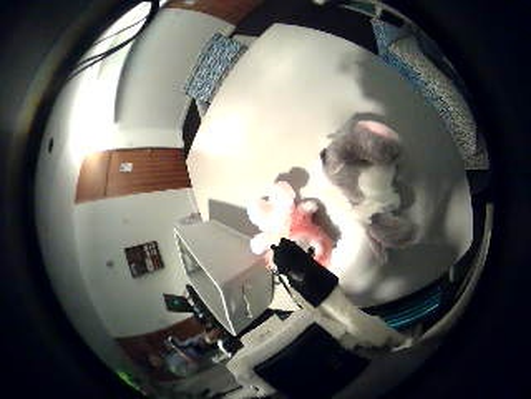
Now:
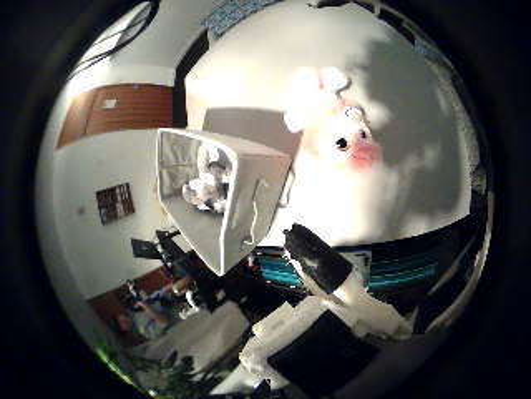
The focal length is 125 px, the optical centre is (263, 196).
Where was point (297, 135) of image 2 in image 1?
hidden
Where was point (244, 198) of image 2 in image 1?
[236, 298]
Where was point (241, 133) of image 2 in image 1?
[237, 227]
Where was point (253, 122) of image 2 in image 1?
[242, 219]
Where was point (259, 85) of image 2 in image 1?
[239, 186]
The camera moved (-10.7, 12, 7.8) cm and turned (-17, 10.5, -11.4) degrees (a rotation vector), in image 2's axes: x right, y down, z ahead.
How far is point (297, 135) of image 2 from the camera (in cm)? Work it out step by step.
In image 1: hidden, so can't triangulate
Depth: about 23.3 cm
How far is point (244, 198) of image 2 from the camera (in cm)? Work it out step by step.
In image 1: (236, 298)
Lens distortion: too large to triangulate
Depth: about 16.6 cm
